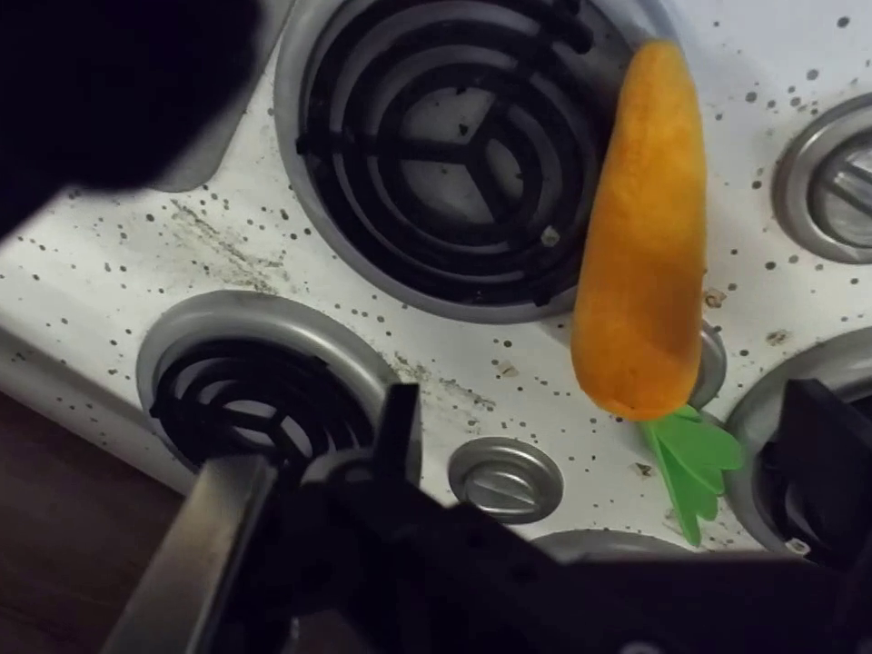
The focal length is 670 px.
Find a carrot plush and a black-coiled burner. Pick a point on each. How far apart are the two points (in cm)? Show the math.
Carrot plush: at (640, 282), depth ≈ 16.8 cm
Black-coiled burner: at (249, 396), depth ≈ 29.9 cm
Gap across the image ≈ 15.3 cm
Depth gap = 29.9 − 16.8 = 13.1 cm
Distance = √(gap across the image² + depth gap²) = √(15.3² + 13.1²) = 20.1 cm
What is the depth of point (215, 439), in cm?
31.7
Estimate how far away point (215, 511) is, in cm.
9.6
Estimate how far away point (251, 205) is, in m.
0.255
